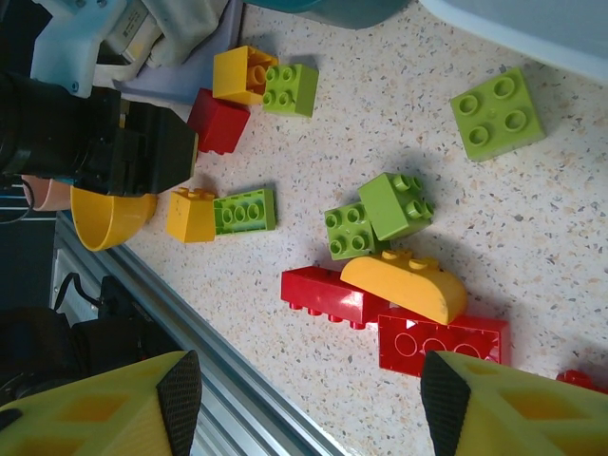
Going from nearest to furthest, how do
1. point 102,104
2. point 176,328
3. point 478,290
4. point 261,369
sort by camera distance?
point 478,290
point 102,104
point 261,369
point 176,328

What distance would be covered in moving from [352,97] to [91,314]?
1.638ft

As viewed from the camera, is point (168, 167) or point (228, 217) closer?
point (168, 167)

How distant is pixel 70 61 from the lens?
0.715 ft

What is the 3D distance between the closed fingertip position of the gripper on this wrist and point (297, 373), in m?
0.201

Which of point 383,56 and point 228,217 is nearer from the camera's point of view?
point 383,56

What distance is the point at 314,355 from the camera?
10.62 inches

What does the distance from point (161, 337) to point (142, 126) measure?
0.825 feet

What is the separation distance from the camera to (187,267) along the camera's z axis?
1.217ft

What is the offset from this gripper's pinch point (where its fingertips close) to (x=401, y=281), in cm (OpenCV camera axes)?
(4.8, -0.9, 9.7)

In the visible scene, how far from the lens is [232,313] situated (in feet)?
1.078

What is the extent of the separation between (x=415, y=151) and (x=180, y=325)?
30.1cm

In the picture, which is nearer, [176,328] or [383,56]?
[383,56]

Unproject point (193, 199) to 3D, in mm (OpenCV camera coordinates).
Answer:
(-94, -28, 313)

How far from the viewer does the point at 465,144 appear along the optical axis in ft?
0.586

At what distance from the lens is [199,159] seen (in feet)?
1.145

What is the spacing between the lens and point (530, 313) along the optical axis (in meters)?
0.181

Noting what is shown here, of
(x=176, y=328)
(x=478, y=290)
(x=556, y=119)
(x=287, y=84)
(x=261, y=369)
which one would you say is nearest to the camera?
(x=556, y=119)

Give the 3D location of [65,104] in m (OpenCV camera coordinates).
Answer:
(-0.140, -0.074, 0.214)

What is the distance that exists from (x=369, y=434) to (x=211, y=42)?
33.5cm

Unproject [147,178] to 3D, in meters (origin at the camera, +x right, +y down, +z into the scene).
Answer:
(-0.107, -0.037, 0.252)

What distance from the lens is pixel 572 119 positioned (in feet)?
0.546

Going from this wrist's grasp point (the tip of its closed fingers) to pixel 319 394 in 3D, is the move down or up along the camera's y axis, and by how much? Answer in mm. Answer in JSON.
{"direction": "down", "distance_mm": 83}

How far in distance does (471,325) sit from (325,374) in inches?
4.79

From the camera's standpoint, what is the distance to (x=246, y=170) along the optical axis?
30.8 cm

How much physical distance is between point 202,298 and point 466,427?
0.316 metres

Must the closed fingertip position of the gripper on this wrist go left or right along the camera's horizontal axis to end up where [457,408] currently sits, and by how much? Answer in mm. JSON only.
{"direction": "right", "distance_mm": 29}
